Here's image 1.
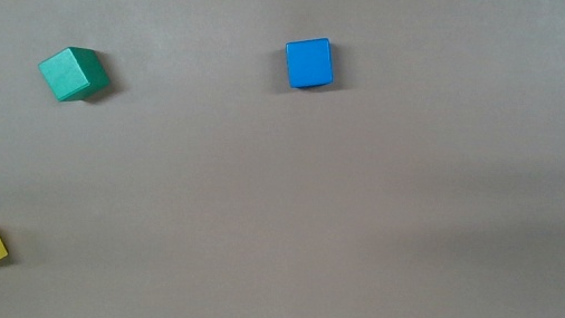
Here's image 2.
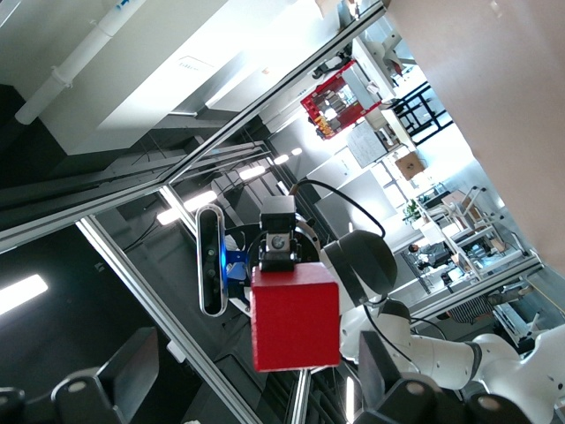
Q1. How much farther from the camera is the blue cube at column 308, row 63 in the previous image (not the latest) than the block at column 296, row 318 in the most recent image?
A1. 313 mm

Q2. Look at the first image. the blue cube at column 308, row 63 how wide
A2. 51 mm

